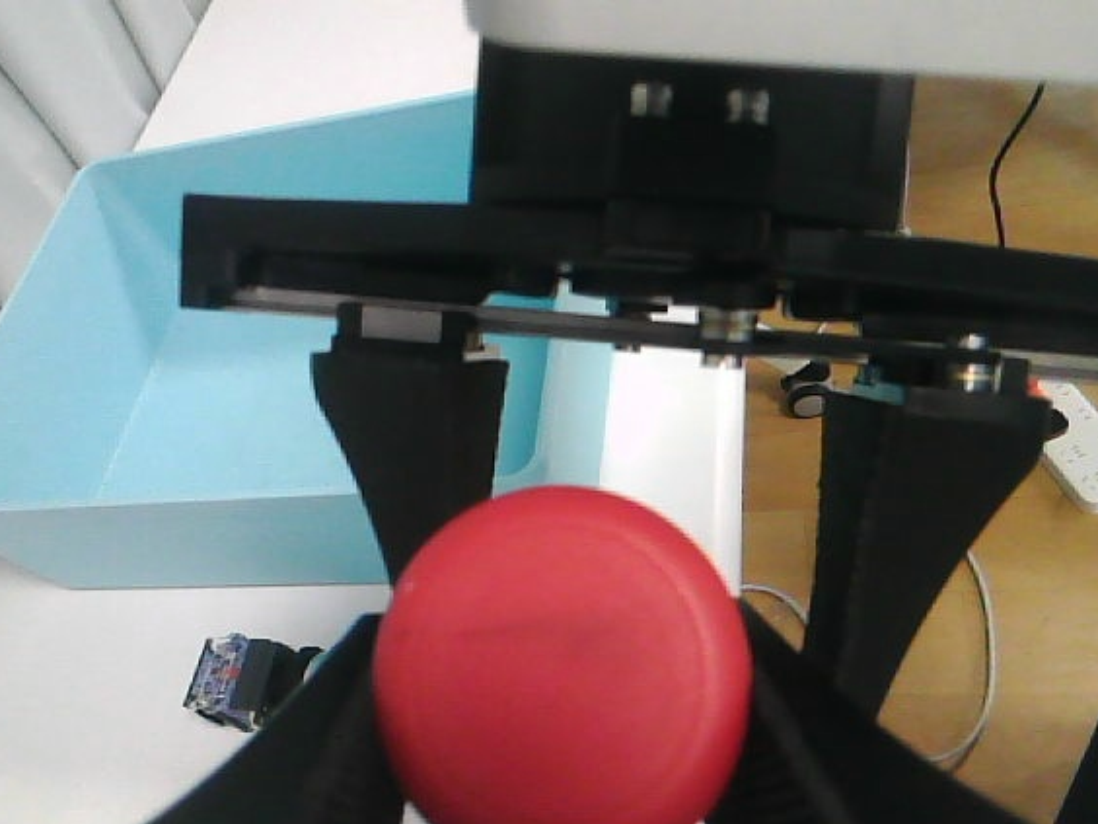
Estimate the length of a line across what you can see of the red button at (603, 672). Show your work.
Actual size: about 3.7 cm
Endpoints: (382, 731), (745, 635)
Size in pixels = sqrt((745 - 382)^2 + (731 - 635)^2) = 375 px
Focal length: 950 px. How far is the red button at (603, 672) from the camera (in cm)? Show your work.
Distance = focal length * actual size / size in pixels = 950 * 3.7 / 375 = 9.4 cm
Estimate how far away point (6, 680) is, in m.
0.49
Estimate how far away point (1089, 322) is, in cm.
14.6
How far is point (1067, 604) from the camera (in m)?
1.13
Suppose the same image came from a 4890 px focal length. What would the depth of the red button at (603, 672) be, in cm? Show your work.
Distance = focal length * actual size / size in pixels = 4890 * 3.7 / 375 = 48.2 cm
